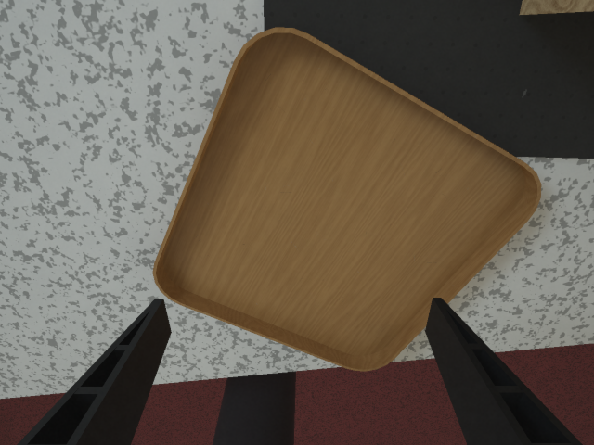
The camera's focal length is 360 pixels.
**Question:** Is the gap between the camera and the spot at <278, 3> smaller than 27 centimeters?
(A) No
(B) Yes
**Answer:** (B) Yes

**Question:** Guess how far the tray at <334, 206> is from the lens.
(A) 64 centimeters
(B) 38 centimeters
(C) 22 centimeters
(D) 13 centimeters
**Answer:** (C) 22 centimeters

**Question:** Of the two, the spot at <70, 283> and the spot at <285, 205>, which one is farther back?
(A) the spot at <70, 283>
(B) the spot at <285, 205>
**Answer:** (A) the spot at <70, 283>

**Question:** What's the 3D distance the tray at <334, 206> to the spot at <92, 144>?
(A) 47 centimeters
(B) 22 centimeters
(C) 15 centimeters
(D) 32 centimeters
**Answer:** (C) 15 centimeters

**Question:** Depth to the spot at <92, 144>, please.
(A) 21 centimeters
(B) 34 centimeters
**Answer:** (A) 21 centimeters

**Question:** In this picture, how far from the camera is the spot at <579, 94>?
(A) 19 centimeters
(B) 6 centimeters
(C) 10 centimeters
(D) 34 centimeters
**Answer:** (A) 19 centimeters

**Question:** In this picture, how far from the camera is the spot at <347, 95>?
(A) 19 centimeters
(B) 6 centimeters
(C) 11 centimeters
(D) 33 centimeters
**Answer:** (A) 19 centimeters

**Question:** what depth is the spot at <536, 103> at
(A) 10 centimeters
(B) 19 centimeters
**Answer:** (B) 19 centimeters

